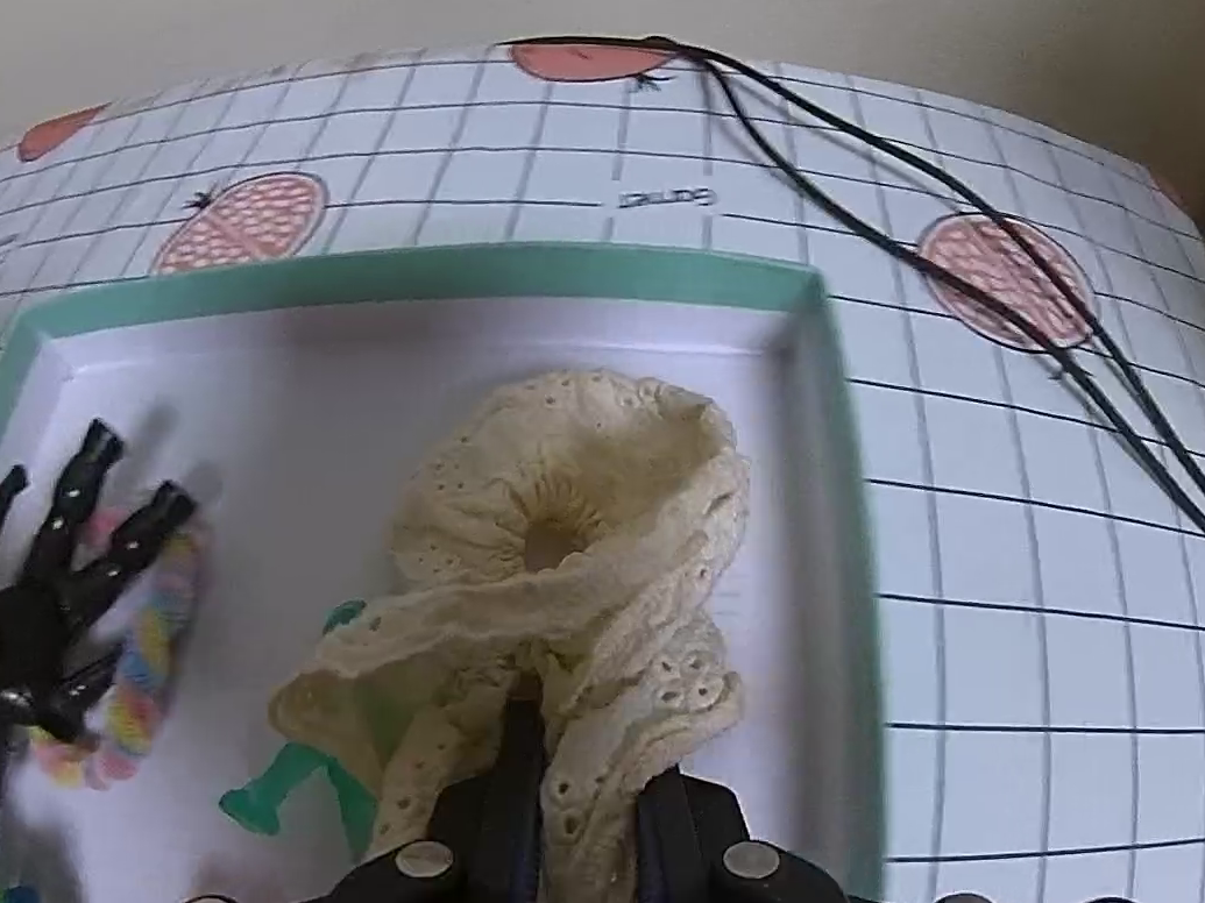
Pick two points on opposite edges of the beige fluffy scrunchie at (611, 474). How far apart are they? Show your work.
True size ≈ 5.4 cm
Edges: (361, 616), (712, 736)
Size in pixels = √((712 - 361)² + (736 - 616)²) = 371 px
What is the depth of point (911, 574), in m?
0.15
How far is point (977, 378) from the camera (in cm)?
17.4
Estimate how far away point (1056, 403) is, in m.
0.17
